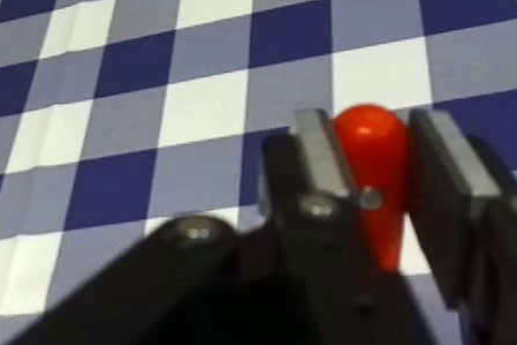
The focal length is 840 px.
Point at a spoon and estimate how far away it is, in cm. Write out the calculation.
Location: (378, 166)
Edge pixels: (363, 104), (402, 236)
Size in pixels = √((402 − 363)² + (236 − 104)²) = 138 px
Physical size ≈ 2.8 cm
Depth = focal length × physical size ÷ size in pixels = 840 × 2.8 ÷ 138 = 17.0 cm
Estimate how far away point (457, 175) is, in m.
0.14
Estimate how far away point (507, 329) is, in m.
0.12
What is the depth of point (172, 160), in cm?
39.9
